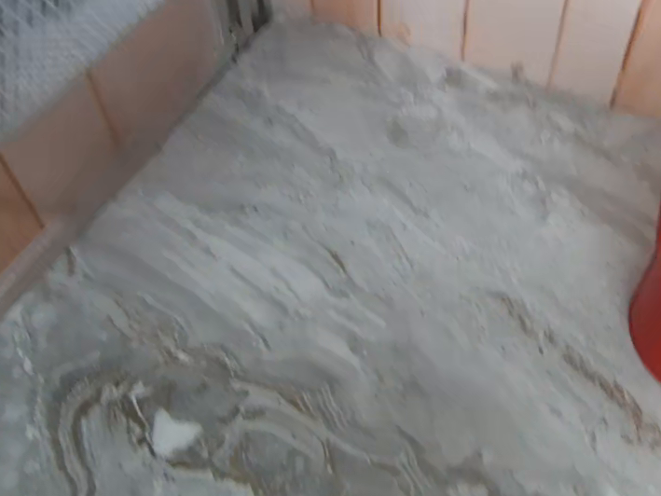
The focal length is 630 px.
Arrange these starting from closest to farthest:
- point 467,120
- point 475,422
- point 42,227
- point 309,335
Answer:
point 475,422 < point 309,335 < point 42,227 < point 467,120

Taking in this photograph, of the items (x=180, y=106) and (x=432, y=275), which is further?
(x=180, y=106)

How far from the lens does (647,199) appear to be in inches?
13.61

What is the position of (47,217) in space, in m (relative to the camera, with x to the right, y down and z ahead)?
(-0.135, -0.013, 0.376)

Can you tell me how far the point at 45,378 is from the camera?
31.9 cm

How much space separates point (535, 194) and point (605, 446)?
149mm

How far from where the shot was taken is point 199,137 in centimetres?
40.5

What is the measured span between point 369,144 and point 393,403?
6.36 inches

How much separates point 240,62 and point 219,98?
0.035 meters

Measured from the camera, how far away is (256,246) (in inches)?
13.84

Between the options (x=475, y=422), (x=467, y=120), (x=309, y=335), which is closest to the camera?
(x=475, y=422)

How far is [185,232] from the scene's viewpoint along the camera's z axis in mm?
362

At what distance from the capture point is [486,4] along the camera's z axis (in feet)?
1.362

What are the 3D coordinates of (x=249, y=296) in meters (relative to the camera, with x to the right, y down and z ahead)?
(-0.035, 0.023, 0.333)

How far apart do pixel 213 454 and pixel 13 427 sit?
83 mm

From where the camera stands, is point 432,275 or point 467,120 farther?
point 467,120

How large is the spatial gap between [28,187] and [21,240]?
0.108ft

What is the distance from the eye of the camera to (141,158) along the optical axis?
0.398 meters

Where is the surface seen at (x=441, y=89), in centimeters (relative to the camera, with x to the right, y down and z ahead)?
(7.6, -9.8, 41.9)

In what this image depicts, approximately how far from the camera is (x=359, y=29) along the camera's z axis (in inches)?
18.49

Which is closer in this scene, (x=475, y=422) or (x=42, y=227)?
(x=475, y=422)

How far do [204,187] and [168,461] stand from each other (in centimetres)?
14.7

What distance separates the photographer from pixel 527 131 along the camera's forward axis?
0.389 meters
